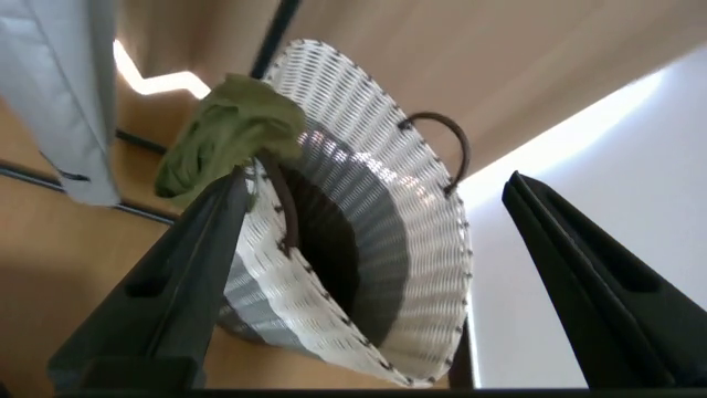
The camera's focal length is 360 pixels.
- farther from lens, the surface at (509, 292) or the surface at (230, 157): surface at (509, 292)
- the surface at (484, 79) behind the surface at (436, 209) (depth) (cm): 22.7
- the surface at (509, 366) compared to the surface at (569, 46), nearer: surface at (569, 46)
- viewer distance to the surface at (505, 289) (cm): 92.8
